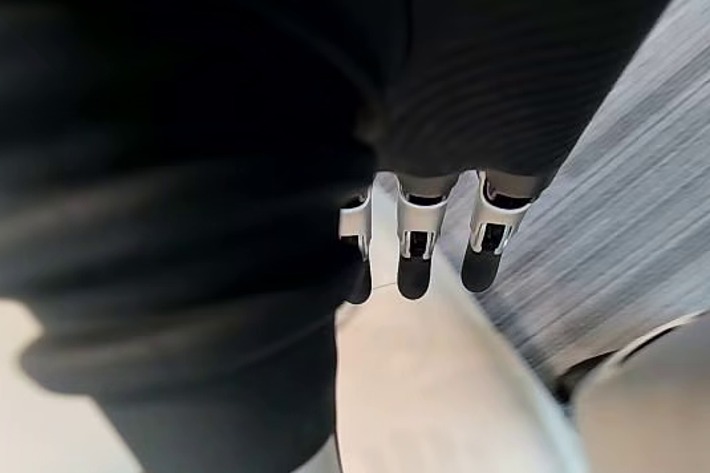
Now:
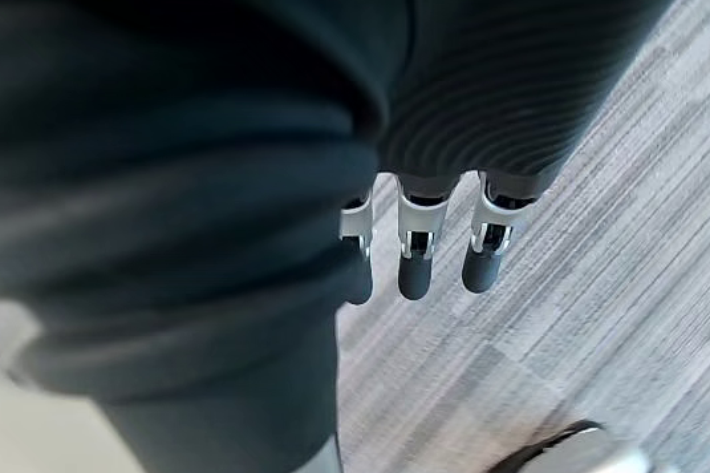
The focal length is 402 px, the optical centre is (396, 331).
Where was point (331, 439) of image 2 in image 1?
on the gripper
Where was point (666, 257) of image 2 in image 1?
out of view
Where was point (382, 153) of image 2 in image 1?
on the gripper
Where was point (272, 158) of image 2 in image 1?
on the gripper
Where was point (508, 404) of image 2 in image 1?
out of view
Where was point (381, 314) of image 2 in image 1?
[626, 144]
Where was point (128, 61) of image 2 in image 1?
on the gripper
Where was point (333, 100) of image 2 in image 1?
on the gripper
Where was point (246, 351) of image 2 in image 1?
on the gripper
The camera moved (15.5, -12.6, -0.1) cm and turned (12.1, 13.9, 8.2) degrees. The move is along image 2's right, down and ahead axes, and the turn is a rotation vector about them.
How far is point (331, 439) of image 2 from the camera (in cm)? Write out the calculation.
In image 1: it moves with the camera, so can't triangulate
Depth by eye ≈ 7.1 cm
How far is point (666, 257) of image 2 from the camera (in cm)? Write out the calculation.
In image 1: out of view, so can't triangulate
Depth by eye ≈ 54.9 cm
